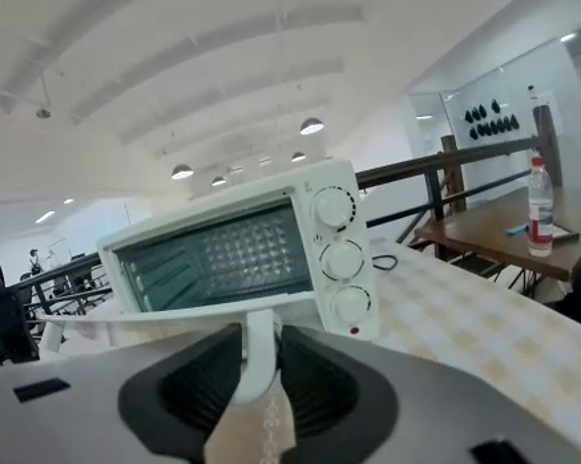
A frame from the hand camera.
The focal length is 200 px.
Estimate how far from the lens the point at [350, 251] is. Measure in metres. Roughly 0.240 m from the viewpoint.
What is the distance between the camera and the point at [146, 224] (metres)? 0.255 m or so.
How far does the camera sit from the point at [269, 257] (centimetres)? 49.9 cm, roughly.
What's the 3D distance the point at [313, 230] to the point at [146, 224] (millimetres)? ~242 mm
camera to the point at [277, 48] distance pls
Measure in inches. Somewhere near 109.2 in.
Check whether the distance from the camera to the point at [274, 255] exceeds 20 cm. yes
